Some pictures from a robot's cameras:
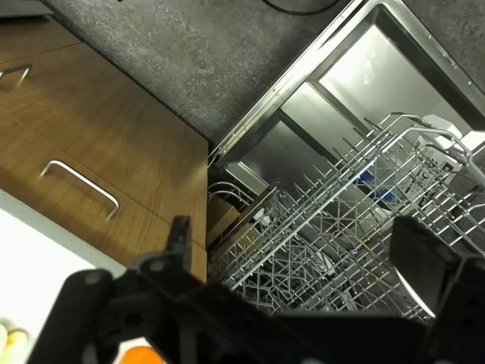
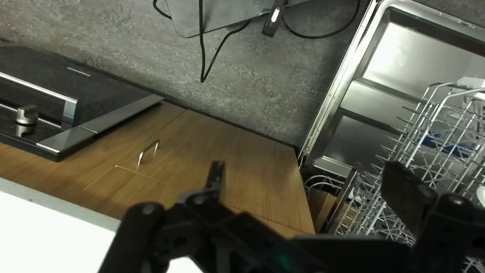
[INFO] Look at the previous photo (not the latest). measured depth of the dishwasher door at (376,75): 102.9 centimeters
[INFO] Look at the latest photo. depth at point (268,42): 121.0 centimeters
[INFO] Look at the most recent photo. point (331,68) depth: 121.2 centimeters
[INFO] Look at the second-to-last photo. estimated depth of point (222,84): 123.8 centimeters
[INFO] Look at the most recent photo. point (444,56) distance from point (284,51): 56.0 centimeters
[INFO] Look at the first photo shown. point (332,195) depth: 56.2 centimeters
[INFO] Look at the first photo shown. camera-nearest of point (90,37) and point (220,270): point (220,270)
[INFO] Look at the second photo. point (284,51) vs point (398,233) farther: point (284,51)
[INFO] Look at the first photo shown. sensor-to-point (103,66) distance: 103.0 centimeters
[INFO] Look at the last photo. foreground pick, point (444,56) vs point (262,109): point (444,56)
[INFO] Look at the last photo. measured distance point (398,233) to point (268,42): 84.9 centimeters
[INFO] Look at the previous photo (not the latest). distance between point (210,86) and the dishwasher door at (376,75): 51.1 centimeters
